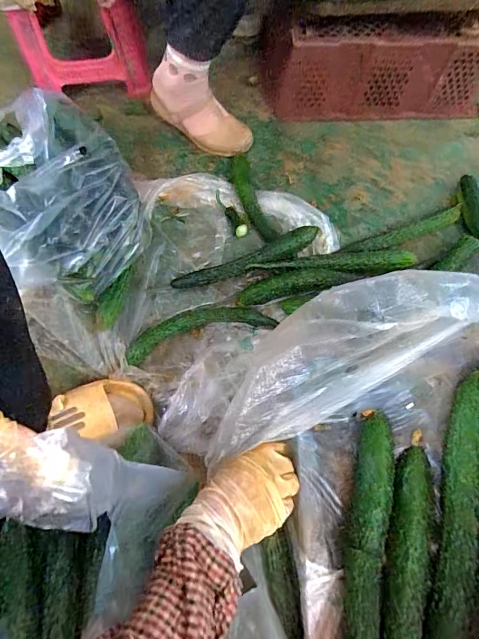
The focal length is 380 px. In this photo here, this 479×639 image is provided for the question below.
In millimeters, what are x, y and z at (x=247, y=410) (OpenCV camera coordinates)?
(11, 102, 439)

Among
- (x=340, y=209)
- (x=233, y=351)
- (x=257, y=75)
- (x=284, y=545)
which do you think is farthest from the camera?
(x=257, y=75)

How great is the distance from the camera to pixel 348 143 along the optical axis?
2.550ft

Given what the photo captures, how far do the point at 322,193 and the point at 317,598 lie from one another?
0.631 meters

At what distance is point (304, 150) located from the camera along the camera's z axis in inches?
30.09

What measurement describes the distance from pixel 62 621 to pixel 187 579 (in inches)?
8.81

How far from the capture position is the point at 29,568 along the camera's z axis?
43.8cm

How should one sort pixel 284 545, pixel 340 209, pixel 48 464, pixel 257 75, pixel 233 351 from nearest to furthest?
1. pixel 48 464
2. pixel 284 545
3. pixel 233 351
4. pixel 340 209
5. pixel 257 75

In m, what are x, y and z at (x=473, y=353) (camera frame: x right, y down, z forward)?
(0.289, 0.040, 0.456)

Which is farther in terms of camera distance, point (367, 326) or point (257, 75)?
point (257, 75)

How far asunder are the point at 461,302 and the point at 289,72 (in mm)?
644

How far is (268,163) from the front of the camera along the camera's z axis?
0.763 m

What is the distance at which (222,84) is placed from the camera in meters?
0.854

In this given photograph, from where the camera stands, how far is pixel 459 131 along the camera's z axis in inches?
31.13

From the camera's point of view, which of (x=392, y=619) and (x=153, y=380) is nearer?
(x=392, y=619)

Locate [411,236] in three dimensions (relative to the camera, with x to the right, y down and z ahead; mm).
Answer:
(327, -159, 688)

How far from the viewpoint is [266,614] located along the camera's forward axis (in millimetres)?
398

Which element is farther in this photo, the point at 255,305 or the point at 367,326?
the point at 255,305

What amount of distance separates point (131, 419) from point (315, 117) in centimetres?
73.4

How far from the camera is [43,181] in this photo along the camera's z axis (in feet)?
1.696

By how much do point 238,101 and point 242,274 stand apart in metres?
0.474

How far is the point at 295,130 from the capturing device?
0.790m

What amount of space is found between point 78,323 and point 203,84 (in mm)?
495
